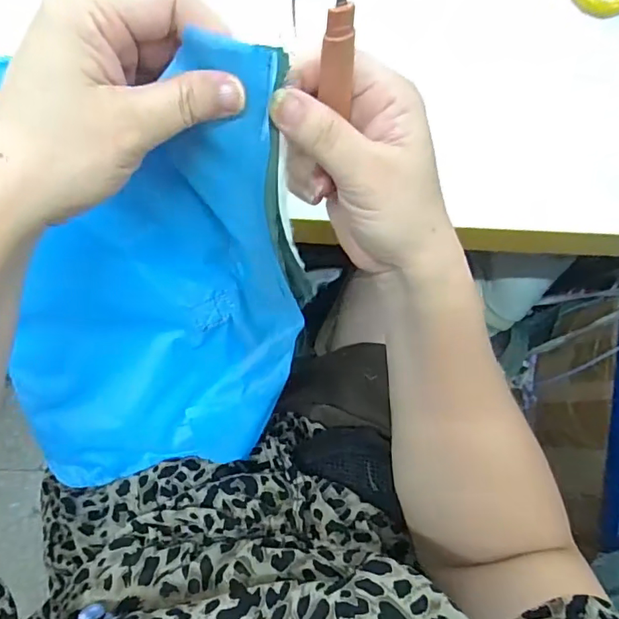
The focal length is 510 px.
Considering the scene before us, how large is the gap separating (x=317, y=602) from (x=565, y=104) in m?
0.491

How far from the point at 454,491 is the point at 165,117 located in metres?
0.254

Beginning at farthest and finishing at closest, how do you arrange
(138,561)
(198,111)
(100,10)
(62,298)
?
(62,298) > (138,561) > (198,111) > (100,10)

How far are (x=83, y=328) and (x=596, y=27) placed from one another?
1.572ft

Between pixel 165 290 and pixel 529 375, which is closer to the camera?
pixel 165 290

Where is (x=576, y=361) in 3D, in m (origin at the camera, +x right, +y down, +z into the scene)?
(0.321, 0.073, 0.654)

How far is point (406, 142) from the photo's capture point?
247mm

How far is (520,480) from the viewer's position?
303 mm

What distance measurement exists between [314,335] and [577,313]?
0.326 metres

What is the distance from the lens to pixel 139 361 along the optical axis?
385mm

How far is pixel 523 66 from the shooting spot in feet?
1.692

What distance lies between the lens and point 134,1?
0.201 metres

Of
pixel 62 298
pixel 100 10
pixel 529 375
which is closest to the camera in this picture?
pixel 100 10

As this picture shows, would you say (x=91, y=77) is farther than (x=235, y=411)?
No

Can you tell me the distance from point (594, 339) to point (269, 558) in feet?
1.695

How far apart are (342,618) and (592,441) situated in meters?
0.487

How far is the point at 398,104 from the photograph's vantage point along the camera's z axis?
0.248 meters

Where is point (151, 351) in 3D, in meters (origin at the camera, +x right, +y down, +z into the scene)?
(-0.125, 0.036, 0.381)

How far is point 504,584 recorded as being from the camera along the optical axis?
28.3 centimetres

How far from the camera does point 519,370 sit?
70.6cm

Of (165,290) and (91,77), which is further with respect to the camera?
(165,290)

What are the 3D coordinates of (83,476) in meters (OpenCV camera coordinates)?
(-0.205, 0.152, 0.419)

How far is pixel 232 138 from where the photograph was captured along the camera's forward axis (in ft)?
0.796
